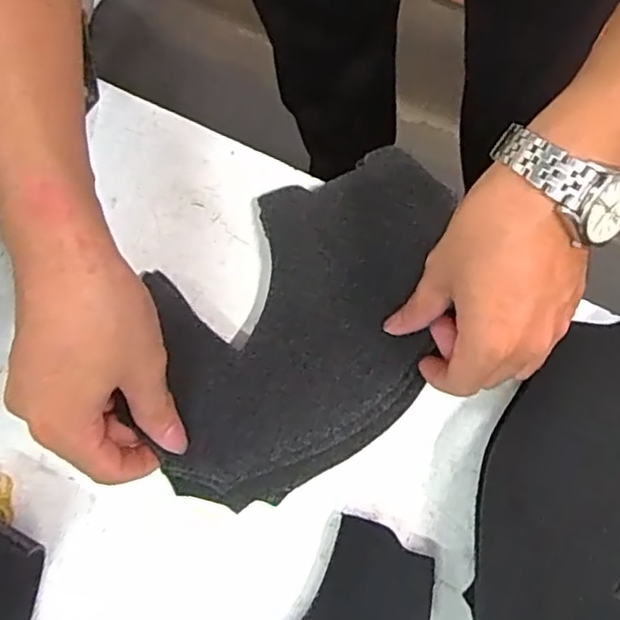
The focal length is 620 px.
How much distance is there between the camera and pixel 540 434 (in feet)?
1.159

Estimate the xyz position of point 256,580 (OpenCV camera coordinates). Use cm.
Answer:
(-3.1, 15.8, 36.7)

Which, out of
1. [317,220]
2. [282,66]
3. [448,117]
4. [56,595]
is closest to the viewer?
[56,595]

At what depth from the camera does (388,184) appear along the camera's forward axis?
0.431 metres

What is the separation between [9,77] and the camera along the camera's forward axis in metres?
0.272

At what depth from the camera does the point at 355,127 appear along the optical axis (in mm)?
749

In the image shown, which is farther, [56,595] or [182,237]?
[182,237]

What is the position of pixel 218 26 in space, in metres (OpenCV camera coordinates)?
(-0.183, -0.564, 1.231)

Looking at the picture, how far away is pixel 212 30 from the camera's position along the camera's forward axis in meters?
1.223

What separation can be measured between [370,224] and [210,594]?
25.0 centimetres

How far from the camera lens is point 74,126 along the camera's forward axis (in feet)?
0.992

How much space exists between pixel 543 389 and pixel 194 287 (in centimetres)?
23.0

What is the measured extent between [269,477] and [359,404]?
0.069m

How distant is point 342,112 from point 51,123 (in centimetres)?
50.3

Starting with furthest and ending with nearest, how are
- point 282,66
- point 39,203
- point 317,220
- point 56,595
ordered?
point 282,66 → point 317,220 → point 56,595 → point 39,203

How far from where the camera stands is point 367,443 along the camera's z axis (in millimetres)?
382

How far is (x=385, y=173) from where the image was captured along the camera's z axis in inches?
17.11

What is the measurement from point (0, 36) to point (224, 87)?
100.2 centimetres

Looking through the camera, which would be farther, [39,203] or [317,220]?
[317,220]

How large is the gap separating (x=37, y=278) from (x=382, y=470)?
0.224 m

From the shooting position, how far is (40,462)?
15.21 inches

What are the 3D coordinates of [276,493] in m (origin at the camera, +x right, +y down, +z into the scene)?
(-0.020, 0.111, 0.377)

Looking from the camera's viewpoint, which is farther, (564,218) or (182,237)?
(182,237)
